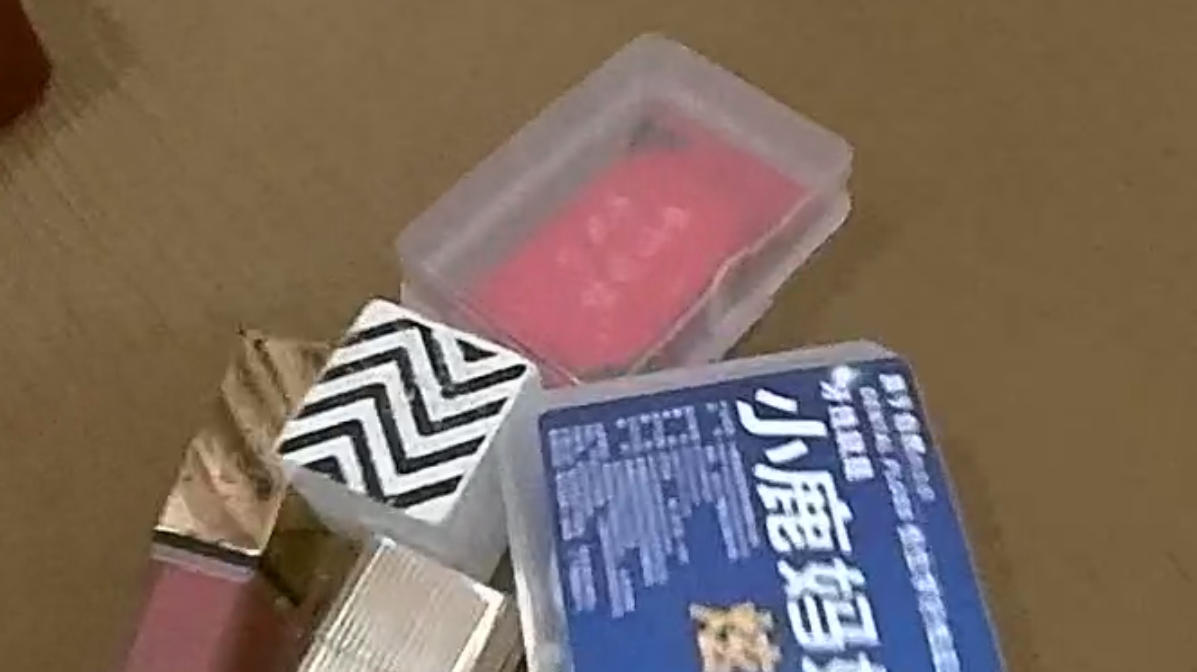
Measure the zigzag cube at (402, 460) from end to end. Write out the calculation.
Actual span ≈ 3.0 cm
Edges: (374, 540), (450, 328)
Span in the image = √((450 − 374)² + (540 − 328)²) = 225 px
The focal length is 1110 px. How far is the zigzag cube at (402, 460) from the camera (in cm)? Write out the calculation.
Depth = focal length × actual span ÷ span in the image = 1110 × 3.0 ÷ 225 = 14.8 cm
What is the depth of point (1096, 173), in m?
0.202
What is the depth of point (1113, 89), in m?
0.214
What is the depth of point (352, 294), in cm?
18.3
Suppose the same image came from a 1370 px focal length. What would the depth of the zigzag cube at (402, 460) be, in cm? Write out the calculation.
Depth = focal length × actual span ÷ span in the image = 1370 × 3.0 ÷ 225 = 18.3 cm
